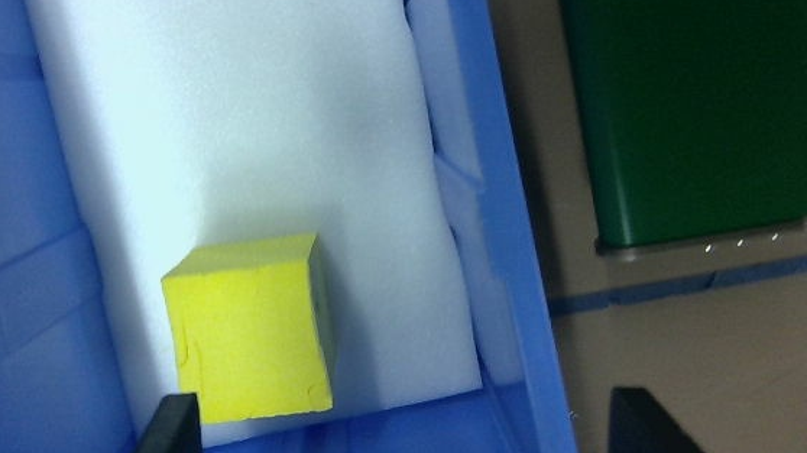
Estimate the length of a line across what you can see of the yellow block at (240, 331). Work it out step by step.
Real size ≈ 5.7 cm
Endpoints: (173, 339), (318, 322)
Size in the image = √((318 - 173)² + (339 - 322)²) = 146 px
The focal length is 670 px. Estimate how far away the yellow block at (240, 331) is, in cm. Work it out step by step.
Depth = focal length × real size / size in the image = 670 × 5.7 / 146 = 26.2 cm
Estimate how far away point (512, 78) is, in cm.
34.2
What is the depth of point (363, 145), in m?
0.313
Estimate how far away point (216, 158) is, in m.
0.315
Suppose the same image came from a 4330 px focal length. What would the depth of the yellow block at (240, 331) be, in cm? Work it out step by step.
Depth = focal length × real size / size in the image = 4330 × 5.7 / 146 = 169.0 cm
